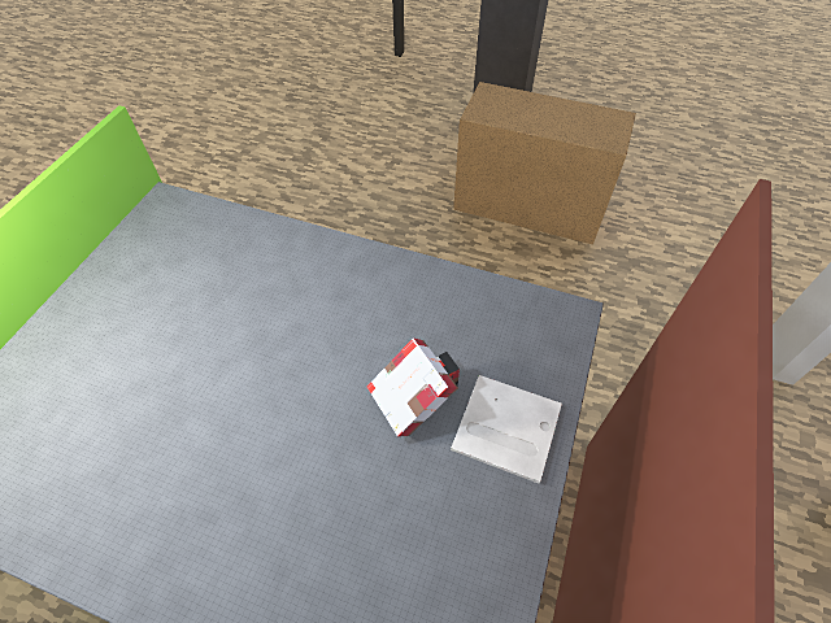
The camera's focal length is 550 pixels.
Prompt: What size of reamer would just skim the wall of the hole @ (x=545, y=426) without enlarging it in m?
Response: 0.023

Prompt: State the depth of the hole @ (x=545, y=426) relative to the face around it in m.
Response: 0.007

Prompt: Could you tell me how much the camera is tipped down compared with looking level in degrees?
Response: 54

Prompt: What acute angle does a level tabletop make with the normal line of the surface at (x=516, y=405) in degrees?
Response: 90

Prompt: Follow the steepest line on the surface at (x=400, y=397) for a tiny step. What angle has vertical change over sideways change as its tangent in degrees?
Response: 40

